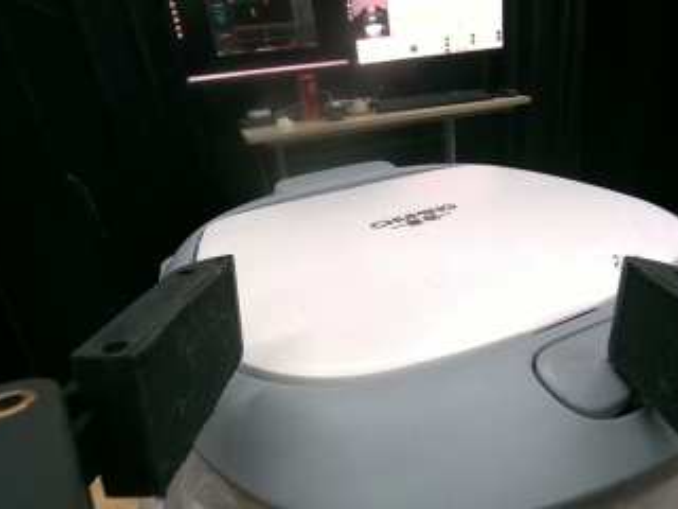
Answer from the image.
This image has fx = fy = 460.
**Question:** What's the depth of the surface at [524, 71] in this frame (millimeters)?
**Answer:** approximately 2141 millimeters

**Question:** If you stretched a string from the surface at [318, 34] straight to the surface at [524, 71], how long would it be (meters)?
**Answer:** approximately 1.058 meters

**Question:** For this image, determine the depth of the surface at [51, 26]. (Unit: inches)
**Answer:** approximately 57.1 inches

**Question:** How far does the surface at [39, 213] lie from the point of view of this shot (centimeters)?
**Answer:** approximately 124.4 centimeters

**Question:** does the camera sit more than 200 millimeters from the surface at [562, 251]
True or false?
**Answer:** false

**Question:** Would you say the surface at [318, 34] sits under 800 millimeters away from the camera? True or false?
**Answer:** false

